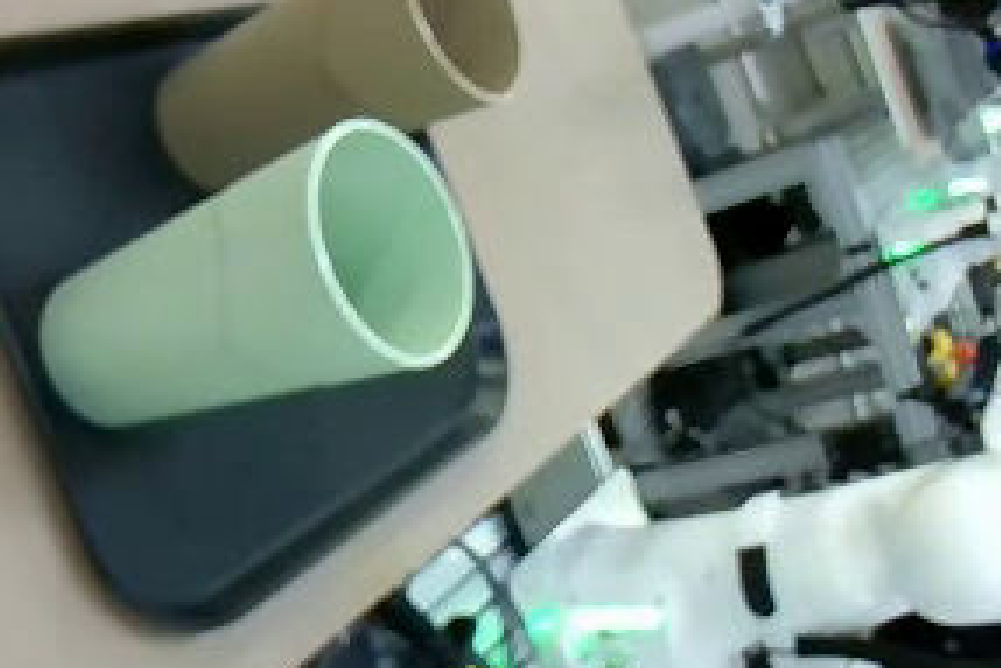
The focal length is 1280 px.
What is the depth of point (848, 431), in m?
2.429
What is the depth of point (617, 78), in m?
1.017
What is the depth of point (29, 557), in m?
0.472
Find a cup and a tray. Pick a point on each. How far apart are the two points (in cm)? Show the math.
Cup: pixel (278, 323), depth ≈ 41.1 cm
Tray: pixel (201, 512), depth ≈ 54.9 cm
Offset across the image ≈ 9.2 cm
Depth offset = 54.9 − 41.1 = 13.8 cm
Total distance = √(offset across the image² + depth offset²) = √(9.2² + 13.8²) = 16.6 cm
